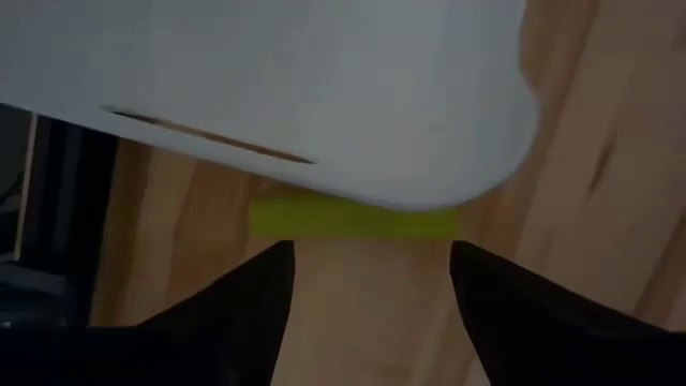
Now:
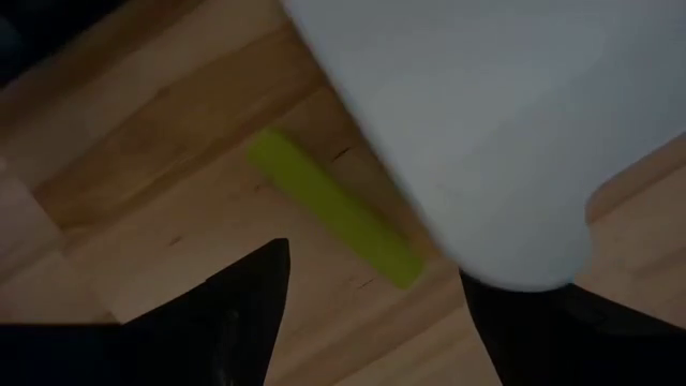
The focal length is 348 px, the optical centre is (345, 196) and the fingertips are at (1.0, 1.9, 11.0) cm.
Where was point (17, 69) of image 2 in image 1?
[86, 295]
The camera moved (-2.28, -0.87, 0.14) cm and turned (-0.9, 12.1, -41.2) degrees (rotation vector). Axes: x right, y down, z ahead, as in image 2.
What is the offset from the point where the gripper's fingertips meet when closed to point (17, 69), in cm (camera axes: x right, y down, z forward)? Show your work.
In image 1: (86, 295)
Lens distortion: small
Without the rotation = (86, 295) rotated by (0.9, -12.1, 41.2) degrees = (-47, 43)
Disparity in x = -47 − 17 = -64 px
Pixels from centre = -47 − 345 = -392 px
Depth = (focal length × move right − pixels from centre × move ahead) / disparity = (348 × (-2.28) − (-392) × 0.14) / (-64) = (-793.44 − (-54.88)) / (-64) = -738.56 / (-64) = 11.5 cm
Right of the camera ≈ -11.0 cm
Down from the camera ≈ -4.3 cm
Offset = (right, down, depth) − fingertips = (-11.0, -4.3, 11.5) − (1.0, 1.9, 11.0) = (-12.0, -6.2, 0.5) cm
Would the fingertips close on that exact spot? no
